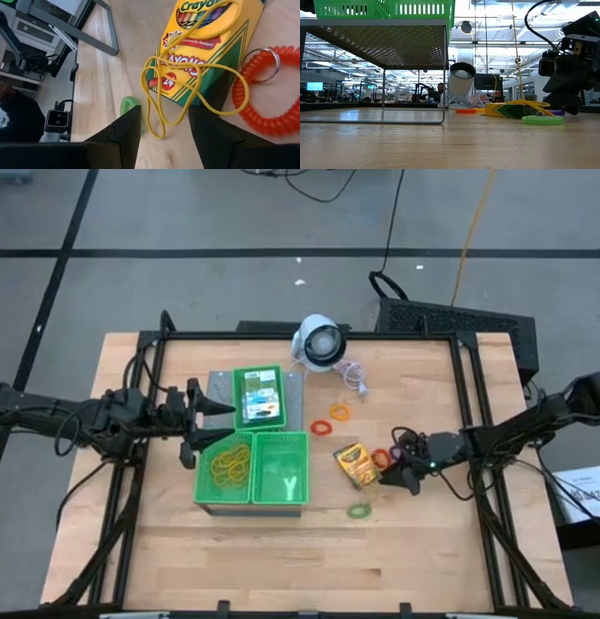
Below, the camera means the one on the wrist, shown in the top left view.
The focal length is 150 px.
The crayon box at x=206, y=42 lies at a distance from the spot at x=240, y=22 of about 3 cm.
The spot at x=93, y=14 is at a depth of 54 cm.
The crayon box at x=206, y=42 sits 12 cm from the camera.
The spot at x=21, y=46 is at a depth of 68 cm.
